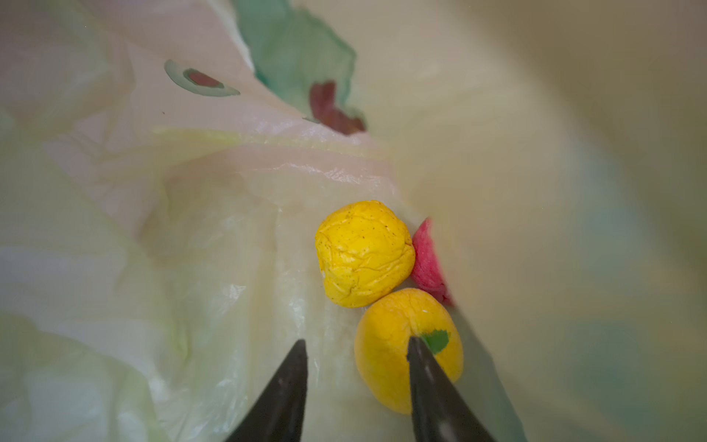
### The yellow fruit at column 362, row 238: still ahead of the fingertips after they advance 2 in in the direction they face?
yes

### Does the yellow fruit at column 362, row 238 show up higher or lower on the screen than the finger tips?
higher

